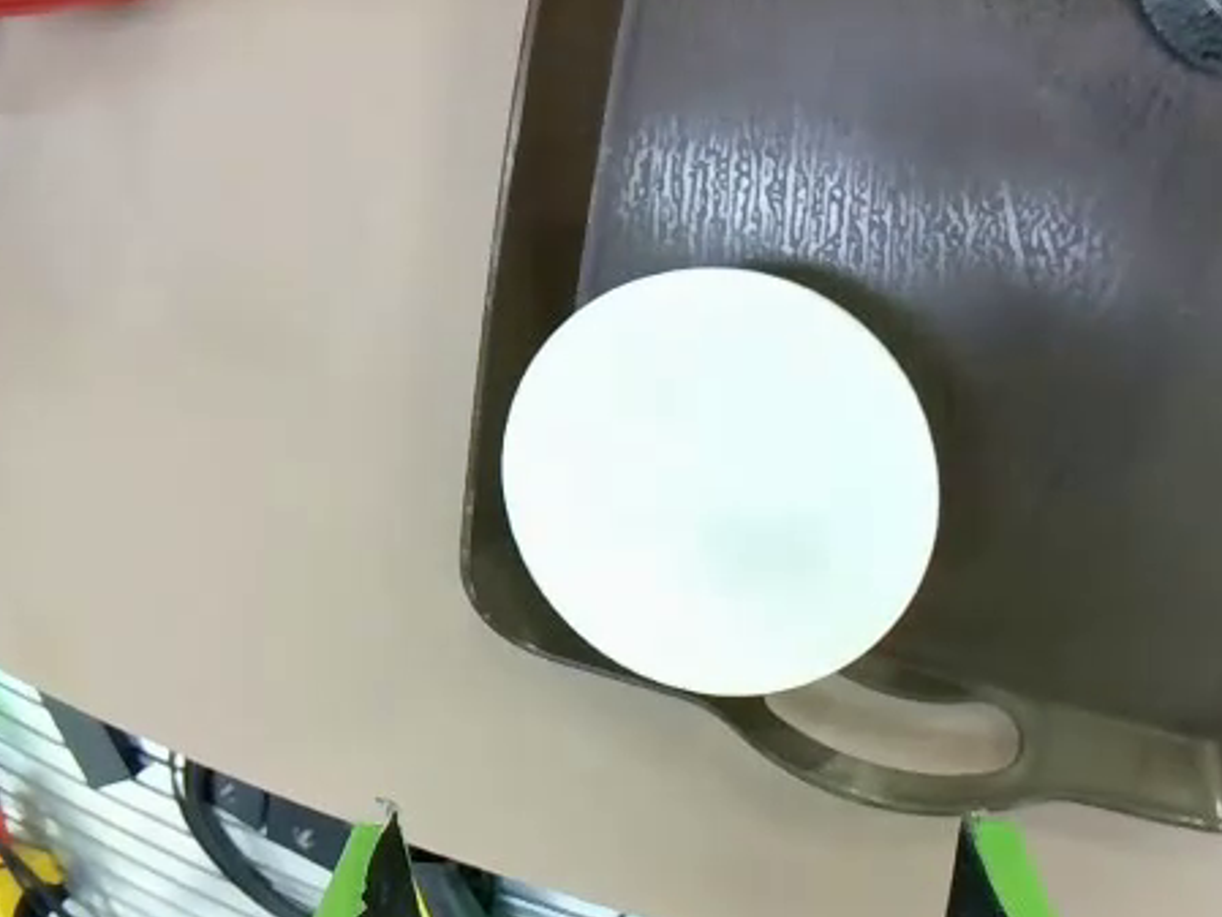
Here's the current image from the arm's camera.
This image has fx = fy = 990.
true width of the white bowl at column 725, row 480 (cm) = 11.2
the white bowl at column 725, row 480 camera distance (cm) = 24.6
the tray at column 1185, row 306 depth value (cm) = 25.1
